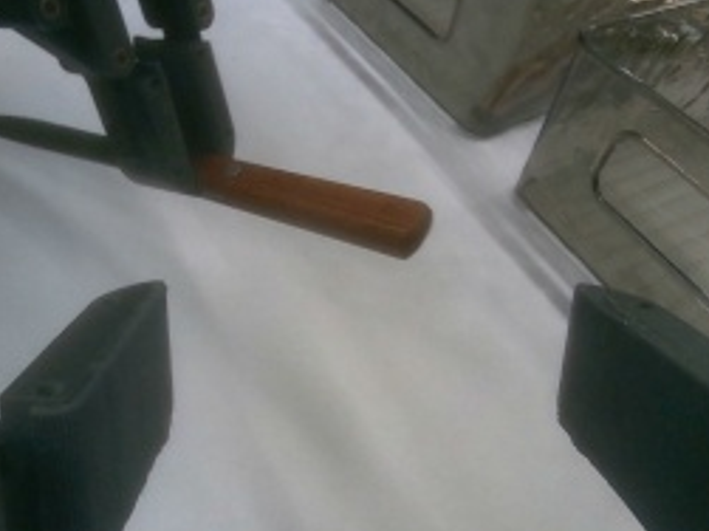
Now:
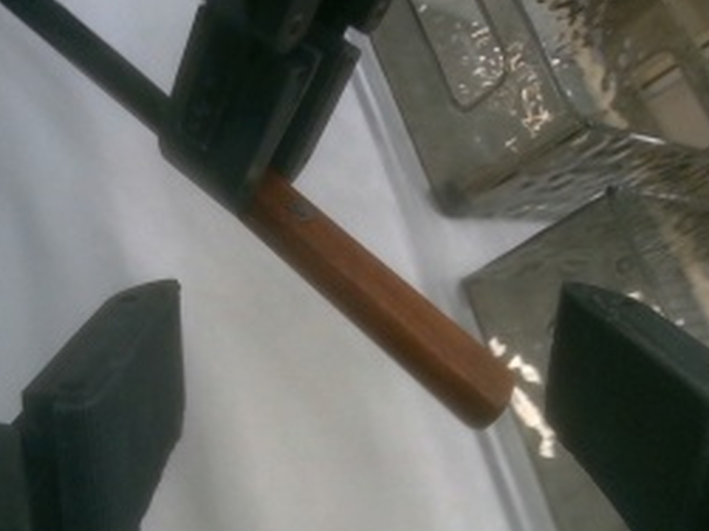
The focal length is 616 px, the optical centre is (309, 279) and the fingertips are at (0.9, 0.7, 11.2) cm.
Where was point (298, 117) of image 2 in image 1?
[184, 110]
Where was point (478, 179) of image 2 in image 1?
[492, 92]
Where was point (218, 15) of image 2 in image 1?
[90, 77]
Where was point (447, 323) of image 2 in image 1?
[361, 192]
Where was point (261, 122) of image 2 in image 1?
[150, 125]
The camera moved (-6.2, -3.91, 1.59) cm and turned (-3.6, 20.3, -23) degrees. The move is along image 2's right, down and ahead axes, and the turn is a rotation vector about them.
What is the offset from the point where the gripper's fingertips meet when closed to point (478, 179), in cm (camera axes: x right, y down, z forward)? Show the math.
In image 1: (492, 92)
Lens distortion: small
Without the rotation = (492, 92) rotated by (3.6, -20.3, 23) degrees = (338, 103)
Shift in x = 338 - 478 = -140 px
Pixels from centre = 338 - 309 = 29 px
Depth = (focal length × move right - pixels from centre × move ahead) / shift = (616 × (-6.2) - 29 × 1.59) / (-140) = (-3819.2 - 46.11) / (-140) = -3865.31 / (-140) = 27.6 cm
Right of the camera = (x - centre x) × depth / focal length = (478 - 309) × 27.6 / 616 = 7.6 cm
Down from the camera = (y - centre y) × depth / focal length = (179 - 279) × 27.6 / 616 = -4.5 cm
Offset = (right, down, depth) - fingertips = (7.6, -4.5, 27.6) - (0.9, 0.7, 11.2) = (6.7, -5.2, 16.4) cm
Is that point where the fingertips would close? no
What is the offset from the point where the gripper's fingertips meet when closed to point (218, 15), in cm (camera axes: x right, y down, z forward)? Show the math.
In image 1: (90, 77)
Lens distortion: small
Without the rotation = (90, 77) rotated by (3.6, -20.3, 23) degrees = (-70, -146)
Shift in x = -70 - 218 = -288 px
Pixels from centre = -70 - 309 = -379 px
Depth = (focal length × move right - pixels from centre × move ahead) / shift = (616 × (-6.2) - (-379) × 1.59) / (-288) = (-3819.2 - (-602.61)) / (-288) = -3216.59 / (-288) = 11.2 cm
Right of the camera = (x - centre x) × depth / focal length = (218 - 309) × 11.2 / 616 = -1.7 cm
Down from the camera = (y - centre y) × depth / focal length = (15 - 279) × 11.2 / 616 = -4.8 cm
Offset = (right, down, depth) - fingertips = (-1.7, -4.8, 11.2) - (0.9, 0.7, 11.2) = (-2.6, -5.5, 0.0) cm
Is that point where the fingertips would close? no
